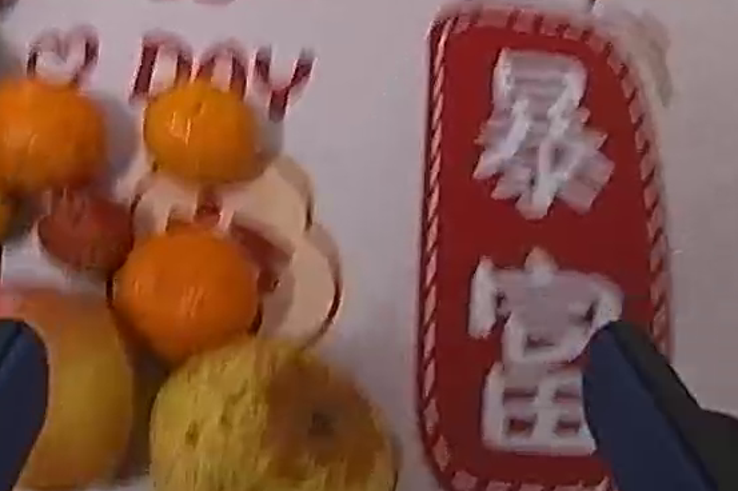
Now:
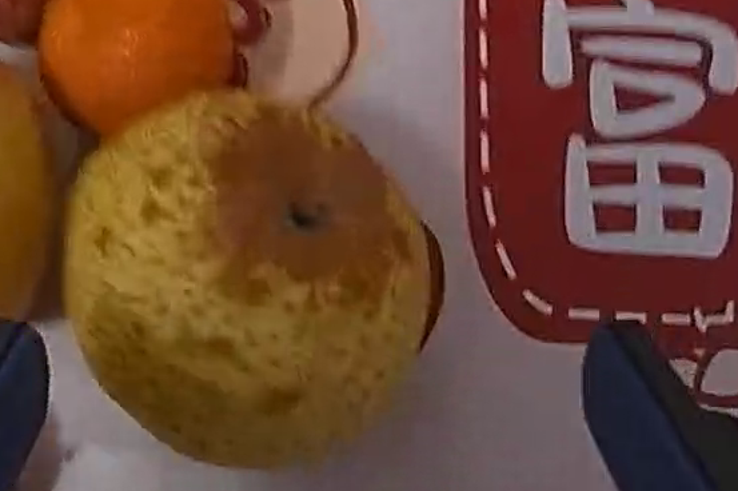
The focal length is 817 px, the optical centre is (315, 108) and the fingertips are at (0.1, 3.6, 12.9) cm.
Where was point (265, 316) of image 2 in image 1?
[301, 488]
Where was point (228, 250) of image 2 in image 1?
[277, 446]
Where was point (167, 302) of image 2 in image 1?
[239, 478]
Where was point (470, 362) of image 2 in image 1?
out of view
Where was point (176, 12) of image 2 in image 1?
[225, 279]
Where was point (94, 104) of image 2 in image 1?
[167, 342]
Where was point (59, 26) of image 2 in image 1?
[135, 281]
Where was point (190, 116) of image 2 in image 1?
[248, 360]
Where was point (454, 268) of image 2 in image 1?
[407, 461]
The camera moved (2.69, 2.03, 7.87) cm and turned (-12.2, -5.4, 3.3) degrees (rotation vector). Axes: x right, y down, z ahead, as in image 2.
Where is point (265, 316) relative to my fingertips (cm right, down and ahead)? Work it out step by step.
Same point in image 1: (301, 488)
Lens distortion: noticeable, but triangulation still works here
Without the rotation = (301, 488) rotated by (12.2, 5.4, -3.3) degrees = (392, 292)
Parallax in x = 392 - 265 = 127 px
Pixels from centre = 392 - 315 = 77 px
Depth = (focal length · move right - pixels from centre · move ahead) / parallax = (817 · 2.69 - 77 · 7.87) / 127 = (2197.73 - 605.99) / 127 = 1591.74 / 127 = 12.5 cm
Right of the camera = (x - centre x) · depth / focal length = (265 - 315) · 12.5 / 817 = -0.8 cm
Down from the camera = (y - centre y) · depth / focal length = (316 - 108) · 12.5 / 817 = 3.2 cm
From the fingertips = (right, down, depth) - fingertips = (-0.8, 3.2, 12.5) - (0.1, 3.6, 12.9) = (-0.9, -0.4, -0.4) cm
Between the fingers? yes
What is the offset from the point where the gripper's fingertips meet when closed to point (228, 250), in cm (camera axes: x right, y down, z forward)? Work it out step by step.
Same point in image 1: (277, 446)
Lens distortion: noticeable, but triangulation still works here
Without the rotation = (277, 446) rotated by (12.2, 5.4, -3.3) degrees = (368, 256)
Parallax in x = 368 - 228 = 140 px
Pixels from centre = 368 - 315 = 53 px
Depth = (focal length · move right - pixels from centre · move ahead) / parallax = (817 · 2.69 - 53 · 7.87) / 140 = (2197.73 - 417.11) / 140 = 1780.62 / 140 = 12.7 cm
Right of the camera = (x - centre x) · depth / focal length = (228 - 315) · 12.7 / 817 = -1.4 cm
Down from the camera = (y - centre y) · depth / focal length = (250 - 108) · 12.7 / 817 = 2.2 cm
From the fingertips = (right, down, depth) - fingertips = (-1.4, 2.2, 12.7) - (0.1, 3.6, 12.9) = (-1.5, -1.4, -0.2) cm
Between the fingers? maybe
